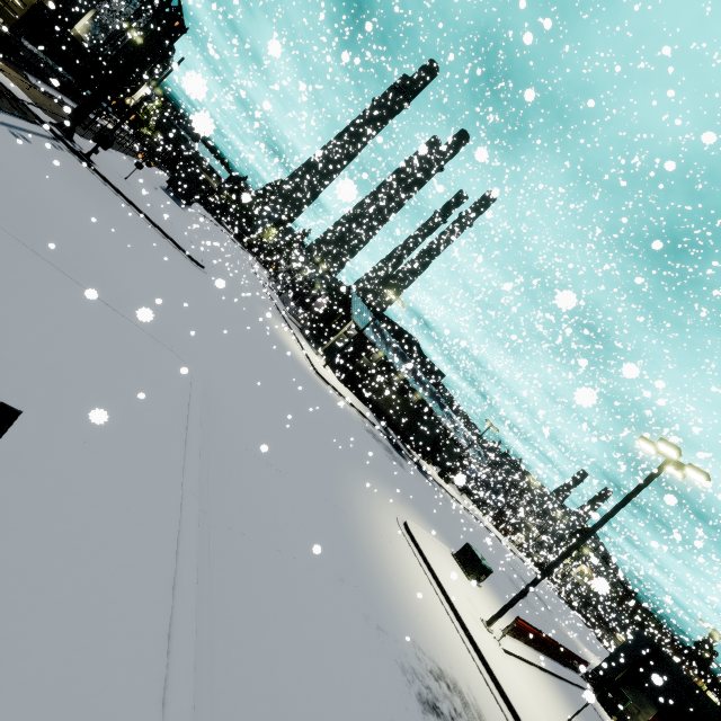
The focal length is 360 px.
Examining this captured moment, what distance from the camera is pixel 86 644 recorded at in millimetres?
3447

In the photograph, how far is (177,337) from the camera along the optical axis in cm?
1182

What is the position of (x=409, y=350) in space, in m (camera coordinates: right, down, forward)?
(6.73, -1.31, 49.50)

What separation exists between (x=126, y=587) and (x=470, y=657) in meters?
11.8

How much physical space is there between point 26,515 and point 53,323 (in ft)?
13.9

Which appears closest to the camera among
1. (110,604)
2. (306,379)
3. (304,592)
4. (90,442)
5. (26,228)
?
(110,604)

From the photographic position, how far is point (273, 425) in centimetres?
1288

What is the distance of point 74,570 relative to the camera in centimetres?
386

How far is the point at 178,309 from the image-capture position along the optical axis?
554 inches

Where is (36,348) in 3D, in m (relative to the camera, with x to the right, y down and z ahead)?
(-5.28, -0.19, 5.88)

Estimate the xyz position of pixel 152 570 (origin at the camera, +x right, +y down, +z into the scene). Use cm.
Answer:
(-264, 267, 459)

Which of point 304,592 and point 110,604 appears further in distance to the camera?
point 304,592

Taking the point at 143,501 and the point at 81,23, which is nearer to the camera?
the point at 143,501

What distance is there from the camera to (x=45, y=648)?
10.5 ft

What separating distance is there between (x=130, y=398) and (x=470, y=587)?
56.4 feet

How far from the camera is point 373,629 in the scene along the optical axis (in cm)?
821

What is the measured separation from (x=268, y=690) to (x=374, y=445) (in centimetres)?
2222

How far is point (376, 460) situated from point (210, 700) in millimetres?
19565

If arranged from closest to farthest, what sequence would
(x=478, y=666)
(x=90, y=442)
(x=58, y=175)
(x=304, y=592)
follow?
(x=90, y=442) < (x=304, y=592) < (x=478, y=666) < (x=58, y=175)

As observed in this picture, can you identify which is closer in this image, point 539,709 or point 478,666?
point 478,666

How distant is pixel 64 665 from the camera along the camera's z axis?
10.5 ft

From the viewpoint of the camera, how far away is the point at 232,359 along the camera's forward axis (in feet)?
48.5

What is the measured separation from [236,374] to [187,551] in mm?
9109
